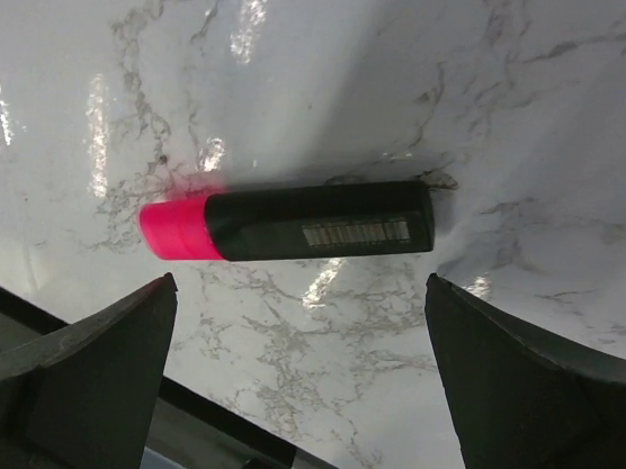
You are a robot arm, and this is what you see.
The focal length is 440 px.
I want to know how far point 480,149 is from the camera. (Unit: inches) I'd estimate 4.6 in.
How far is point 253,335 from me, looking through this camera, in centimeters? It's about 21.9 cm away.
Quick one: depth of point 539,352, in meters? Somewhere near 0.084 m.
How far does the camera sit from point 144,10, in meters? It's 0.122 m away.
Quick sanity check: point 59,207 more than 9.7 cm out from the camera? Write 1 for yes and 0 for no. 1
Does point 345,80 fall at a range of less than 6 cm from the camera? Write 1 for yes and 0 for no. 0
